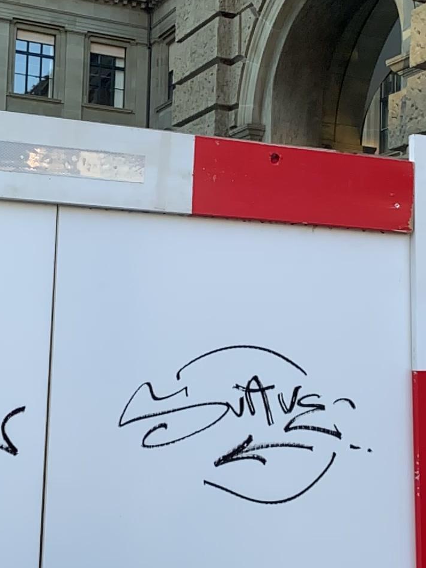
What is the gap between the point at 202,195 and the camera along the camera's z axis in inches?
69.2

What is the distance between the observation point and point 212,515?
1.80m

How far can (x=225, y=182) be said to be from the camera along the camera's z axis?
1783 millimetres

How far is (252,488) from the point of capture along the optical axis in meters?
1.82

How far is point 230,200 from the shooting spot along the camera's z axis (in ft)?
5.85

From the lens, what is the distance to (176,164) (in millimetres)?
1743
